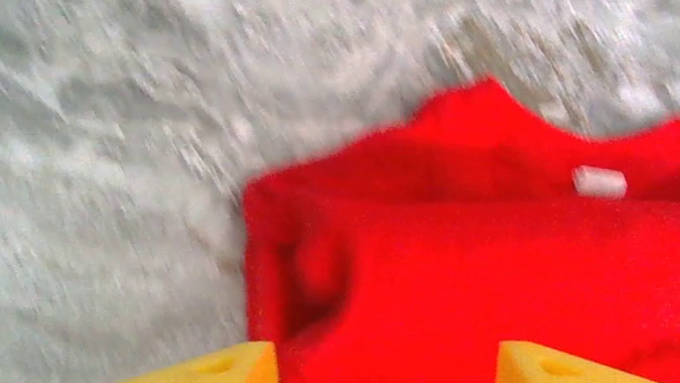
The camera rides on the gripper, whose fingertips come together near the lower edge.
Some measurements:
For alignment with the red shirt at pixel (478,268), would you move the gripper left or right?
right
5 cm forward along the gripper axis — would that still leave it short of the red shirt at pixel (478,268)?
yes
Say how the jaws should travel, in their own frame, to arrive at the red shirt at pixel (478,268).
right: 3.1 cm, then down: 3.1 cm, then forward: 7.4 cm
